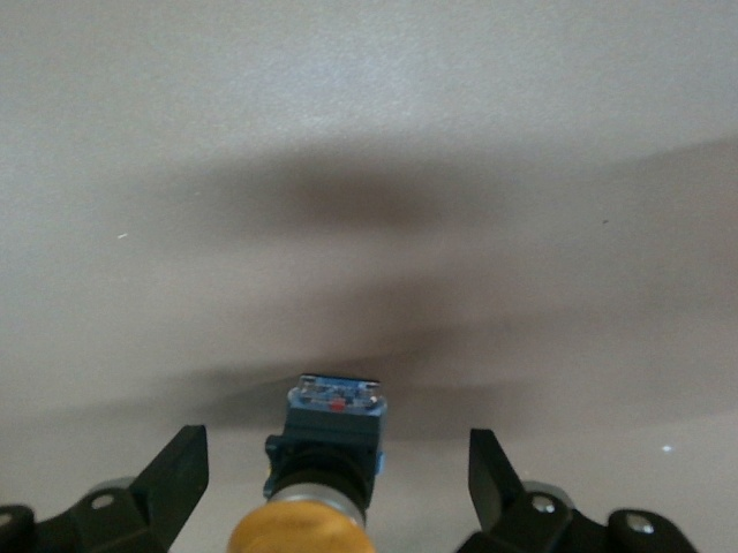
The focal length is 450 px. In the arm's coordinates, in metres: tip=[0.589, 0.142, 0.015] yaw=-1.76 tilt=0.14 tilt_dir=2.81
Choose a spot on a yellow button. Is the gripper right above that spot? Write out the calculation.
Yellow button: at (302, 533)
Where the gripper would land: (346, 408)
Offset right in the image: about -0.005 m
Offset up in the image: about 0.012 m (measured in the arm's xy plane; from this camera angle, the point appears below the landing spot)
Image right, in the arm's axes = (cos(yaw), sin(yaw)) = (cos(-1.76), sin(-1.76)) = (-0.188, -0.982)
Image up, in the arm's axes = (-sin(yaw), cos(yaw)) = (0.982, -0.188)
Move = offset right * image right + offset up * image up = -0.005 * (-0.188, -0.982) + 0.012 * (0.982, -0.188) = (0.013, 0.003) m
Goal = tip + move = (0.589, 0.142) + (0.013, 0.003) = (0.602, 0.145) m
Distance to move = sqrt(0.013^2 + 0.003^2) = 0.013 m
Lined up (within 0.02 m)? 0.013 < 0.02, so yes
